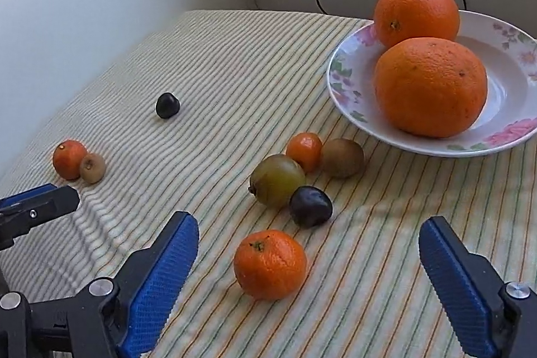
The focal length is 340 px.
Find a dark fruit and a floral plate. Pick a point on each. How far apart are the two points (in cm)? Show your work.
Dark fruit: pixel (310, 208), depth ≈ 18.6 cm
Floral plate: pixel (525, 81), depth ≈ 21.7 cm
Offset across the image ≈ 17.9 cm
Depth offset = 21.7 - 18.6 = 3.1 cm
Total distance = √(offset across the image² + depth offset²) = √(17.9² + 3.1²) = 18.2 cm
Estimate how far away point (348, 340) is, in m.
0.141
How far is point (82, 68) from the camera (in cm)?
41.5
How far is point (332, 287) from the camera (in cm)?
16.4
